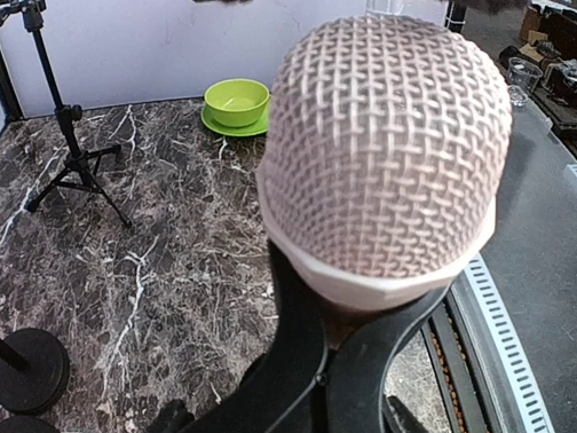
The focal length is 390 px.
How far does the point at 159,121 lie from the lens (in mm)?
692

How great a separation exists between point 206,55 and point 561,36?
3520 millimetres

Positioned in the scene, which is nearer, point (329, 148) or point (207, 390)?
point (329, 148)

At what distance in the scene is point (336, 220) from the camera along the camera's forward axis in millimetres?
75

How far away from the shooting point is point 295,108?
0.071 metres

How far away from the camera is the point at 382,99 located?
0.064m

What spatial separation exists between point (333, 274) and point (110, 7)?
0.795m

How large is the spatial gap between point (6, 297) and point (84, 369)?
16.8cm

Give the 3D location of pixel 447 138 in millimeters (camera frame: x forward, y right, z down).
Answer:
(63, 27, -13)

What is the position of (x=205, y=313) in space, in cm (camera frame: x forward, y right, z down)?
(43.8, -9.5, 11.2)

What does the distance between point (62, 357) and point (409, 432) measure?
42.2 centimetres

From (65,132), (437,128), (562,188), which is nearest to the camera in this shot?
(437,128)

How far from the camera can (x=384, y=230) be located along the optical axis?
7.2cm

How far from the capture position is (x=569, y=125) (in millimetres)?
731

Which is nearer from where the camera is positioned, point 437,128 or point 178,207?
point 437,128

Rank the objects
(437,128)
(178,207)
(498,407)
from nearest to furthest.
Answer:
(437,128) < (498,407) < (178,207)

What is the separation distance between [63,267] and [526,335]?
1.999 feet

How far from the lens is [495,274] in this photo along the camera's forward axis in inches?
19.04

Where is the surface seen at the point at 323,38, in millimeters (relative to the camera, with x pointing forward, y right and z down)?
(72, 7, -35)

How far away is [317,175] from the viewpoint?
7.2 centimetres

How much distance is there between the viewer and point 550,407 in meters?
0.353

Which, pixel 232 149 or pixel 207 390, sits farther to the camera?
pixel 232 149

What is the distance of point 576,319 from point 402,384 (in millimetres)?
282
